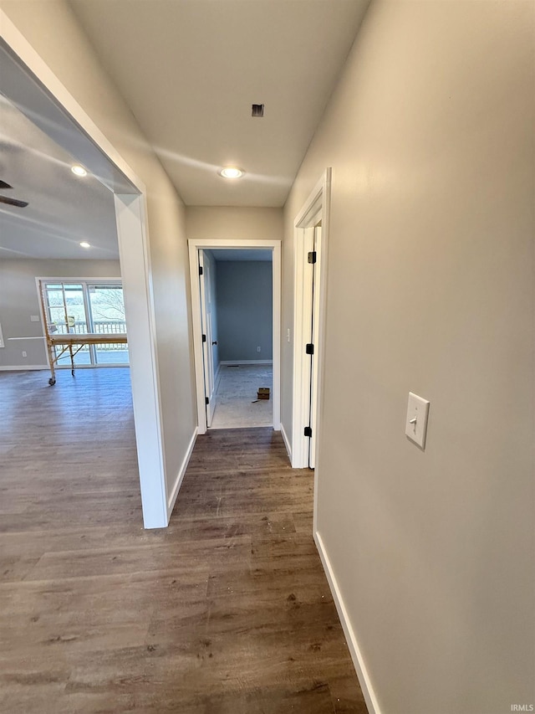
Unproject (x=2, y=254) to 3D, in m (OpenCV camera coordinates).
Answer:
(-5.23, -2.01, 5.40)

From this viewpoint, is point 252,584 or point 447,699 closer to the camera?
point 447,699

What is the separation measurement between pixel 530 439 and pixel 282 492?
197 cm

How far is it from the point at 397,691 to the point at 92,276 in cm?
710

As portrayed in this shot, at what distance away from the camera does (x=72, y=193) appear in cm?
261

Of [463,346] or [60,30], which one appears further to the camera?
[60,30]

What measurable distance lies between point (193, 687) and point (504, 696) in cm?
113

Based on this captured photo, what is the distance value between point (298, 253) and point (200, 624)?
7.47ft

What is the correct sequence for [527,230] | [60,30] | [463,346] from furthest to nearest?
[60,30], [463,346], [527,230]

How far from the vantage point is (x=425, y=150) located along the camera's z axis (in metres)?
0.64

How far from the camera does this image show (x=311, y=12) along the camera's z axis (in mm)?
919

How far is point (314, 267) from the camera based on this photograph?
213 cm

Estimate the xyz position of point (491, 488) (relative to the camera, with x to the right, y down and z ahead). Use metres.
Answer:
(0.41, 0.24, 0.50)

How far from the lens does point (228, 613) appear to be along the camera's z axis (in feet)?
4.30

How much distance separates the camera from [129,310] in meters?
1.56

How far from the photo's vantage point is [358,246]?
103cm

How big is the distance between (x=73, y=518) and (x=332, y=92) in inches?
116

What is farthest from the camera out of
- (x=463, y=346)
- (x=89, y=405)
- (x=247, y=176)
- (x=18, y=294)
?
(x=18, y=294)

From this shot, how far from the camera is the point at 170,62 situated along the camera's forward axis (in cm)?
112

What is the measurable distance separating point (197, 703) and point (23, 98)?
210 centimetres

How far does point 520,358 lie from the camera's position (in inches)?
17.3

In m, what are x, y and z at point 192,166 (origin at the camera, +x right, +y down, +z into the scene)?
(-0.53, -1.34, 1.94)

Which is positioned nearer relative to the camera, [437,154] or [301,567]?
[437,154]
